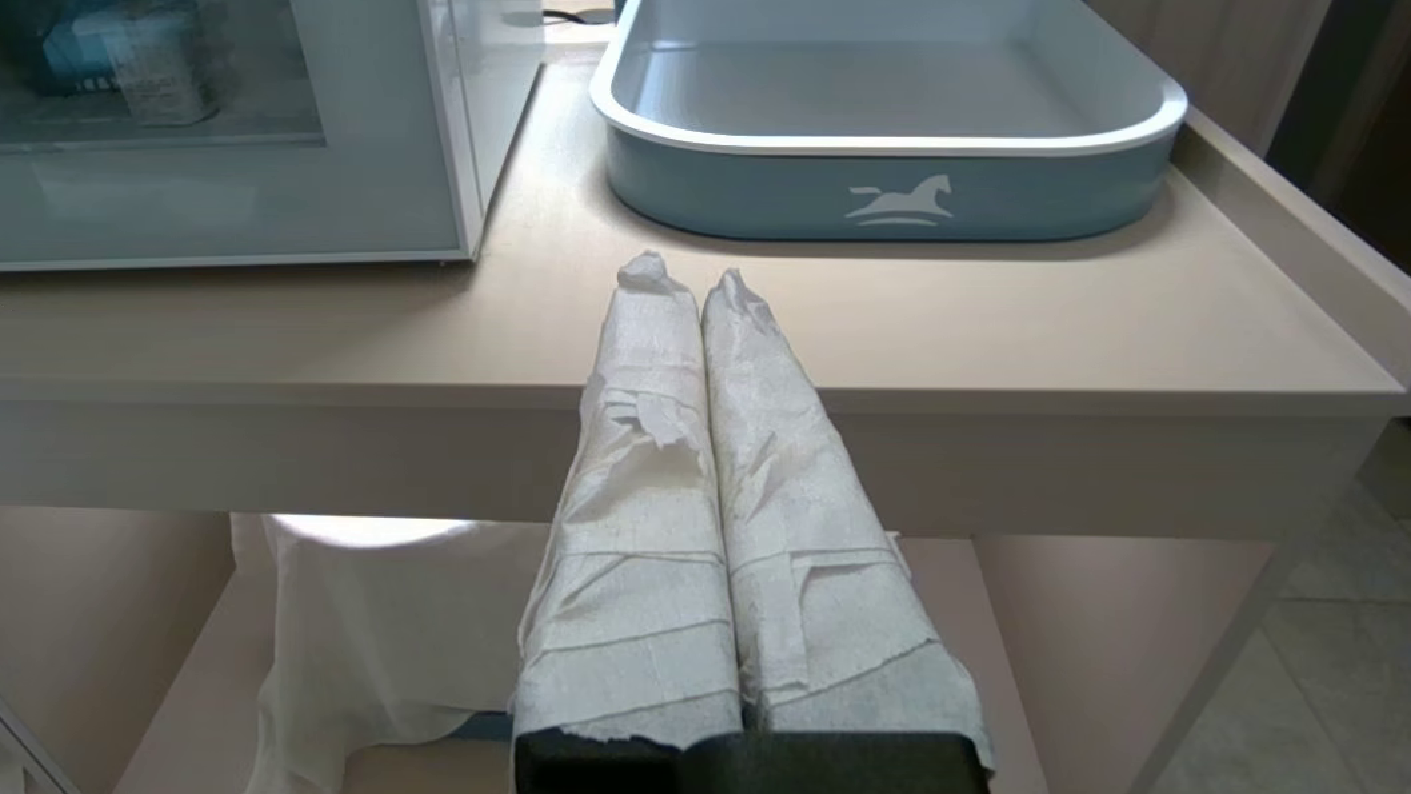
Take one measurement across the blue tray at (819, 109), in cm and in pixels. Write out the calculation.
True size ≈ 33.1 cm
Edges: (596, 109), (1186, 109)
Apparent size = 1186 - 596 = 590 px
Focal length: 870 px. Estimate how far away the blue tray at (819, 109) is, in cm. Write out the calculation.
Depth = focal length × true size / apparent size = 870 × 33.1 / 590 = 48.8 cm
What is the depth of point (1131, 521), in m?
0.446
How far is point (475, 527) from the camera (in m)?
0.676
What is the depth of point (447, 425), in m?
0.425
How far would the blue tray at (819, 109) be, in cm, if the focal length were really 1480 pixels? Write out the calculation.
Depth = focal length × true size / apparent size = 1480 × 33.1 / 590 = 83.0 cm
